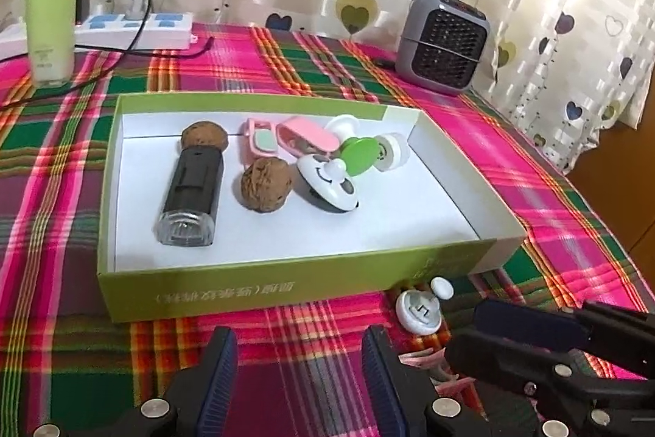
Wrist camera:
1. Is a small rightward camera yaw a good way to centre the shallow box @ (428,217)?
yes
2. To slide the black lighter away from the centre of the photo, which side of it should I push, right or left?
right
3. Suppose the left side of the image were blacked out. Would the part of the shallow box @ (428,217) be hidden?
no
